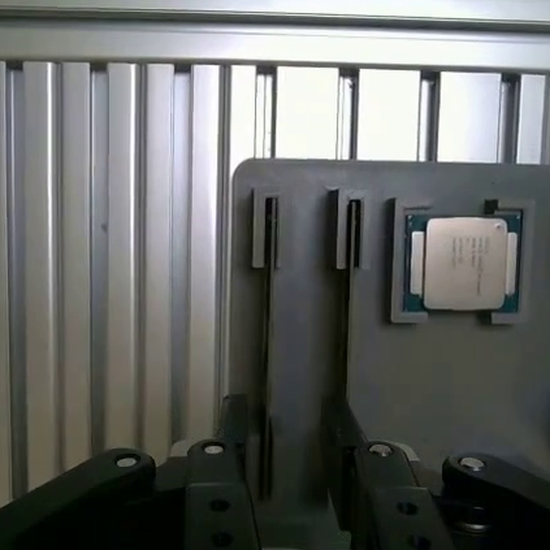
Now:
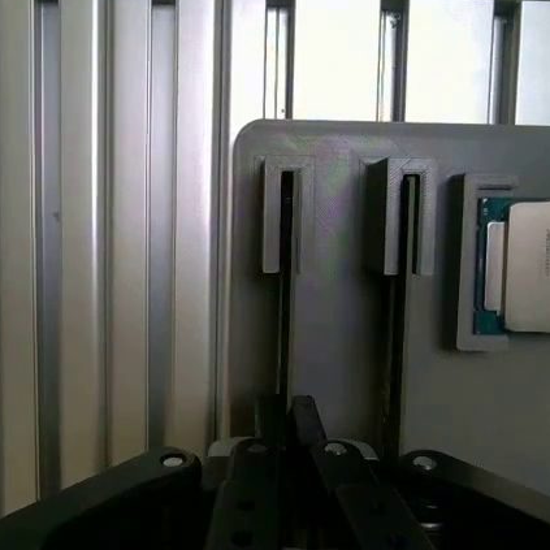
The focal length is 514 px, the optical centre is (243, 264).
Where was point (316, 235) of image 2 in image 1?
[292, 241]
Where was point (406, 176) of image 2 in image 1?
[351, 201]
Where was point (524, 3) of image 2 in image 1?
[442, 73]
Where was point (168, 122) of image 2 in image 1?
[185, 159]
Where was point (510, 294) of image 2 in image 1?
[428, 282]
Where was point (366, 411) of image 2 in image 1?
[328, 367]
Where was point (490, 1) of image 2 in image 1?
[418, 72]
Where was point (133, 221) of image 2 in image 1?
[160, 231]
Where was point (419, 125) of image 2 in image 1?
[364, 162]
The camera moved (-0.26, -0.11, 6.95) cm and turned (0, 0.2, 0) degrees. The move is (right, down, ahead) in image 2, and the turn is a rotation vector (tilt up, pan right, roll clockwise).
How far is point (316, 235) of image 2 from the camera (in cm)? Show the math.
Same point in image 1: (292, 241)
Lens distortion: small
Corrected for the turn = (292, 241) rotated by (0, -0.2, 0) degrees = (290, 241)
Shift in x = 290 - 316 = -26 px
Pixels from centre = 290 - 243 = 47 px
Depth = (focal length · move right - pixels from centre · move ahead) / shift = (514 · (-0.26) - 47 · 6.95) / (-26) = (-133.64 - 326.65) / (-26) = -460.29 / (-26) = 17.7 cm
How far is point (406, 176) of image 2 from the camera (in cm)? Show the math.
Same point in image 1: (351, 201)
Lens distortion: small
Corrected for the turn = (351, 201) rotated by (0, -0.2, 0) degrees = (349, 201)
Shift in x = 349 - 406 = -57 px
Pixels from centre = 349 - 243 = 106 px
Depth = (focal length · move right - pixels from centre · move ahead) / shift = (514 · (-0.26) - 106 · 6.95) / (-57) = (-133.64 - 736.7) / (-57) = -870.34 / (-57) = 15.3 cm
